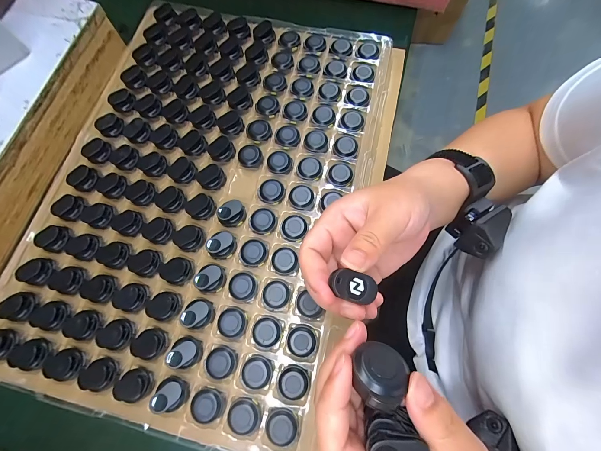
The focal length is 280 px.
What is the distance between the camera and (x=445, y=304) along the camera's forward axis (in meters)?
0.336

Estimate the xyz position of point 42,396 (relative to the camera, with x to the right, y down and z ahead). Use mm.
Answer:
(-247, 164, 267)

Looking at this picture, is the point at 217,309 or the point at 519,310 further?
the point at 217,309

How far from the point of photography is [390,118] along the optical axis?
35.7 centimetres

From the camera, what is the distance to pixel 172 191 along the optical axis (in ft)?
1.029

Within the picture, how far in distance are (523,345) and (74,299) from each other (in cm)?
41.4

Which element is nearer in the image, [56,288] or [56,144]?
[56,288]

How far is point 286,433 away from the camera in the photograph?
0.250 metres

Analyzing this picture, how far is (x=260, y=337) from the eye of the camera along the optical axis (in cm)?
27.4

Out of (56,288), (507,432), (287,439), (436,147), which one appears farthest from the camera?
(436,147)

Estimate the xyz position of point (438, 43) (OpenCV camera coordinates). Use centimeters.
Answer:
(65.6, -86.6, 132.6)

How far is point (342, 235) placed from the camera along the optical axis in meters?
0.196

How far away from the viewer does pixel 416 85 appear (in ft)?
4.084

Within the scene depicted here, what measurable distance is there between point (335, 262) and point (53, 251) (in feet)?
1.039

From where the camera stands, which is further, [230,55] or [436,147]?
[436,147]

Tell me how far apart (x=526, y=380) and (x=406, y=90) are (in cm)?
127.6

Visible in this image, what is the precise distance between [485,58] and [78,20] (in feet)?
5.053

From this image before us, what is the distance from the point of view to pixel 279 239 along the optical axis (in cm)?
30.4

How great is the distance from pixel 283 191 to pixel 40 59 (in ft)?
1.022

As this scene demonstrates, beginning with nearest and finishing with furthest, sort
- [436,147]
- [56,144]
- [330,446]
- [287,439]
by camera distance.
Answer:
[330,446]
[287,439]
[56,144]
[436,147]

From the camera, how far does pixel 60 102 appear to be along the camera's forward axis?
1.072 ft

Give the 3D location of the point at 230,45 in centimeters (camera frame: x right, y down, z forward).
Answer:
(-9.6, -24.7, 38.2)

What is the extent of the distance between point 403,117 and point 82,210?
3.974 feet
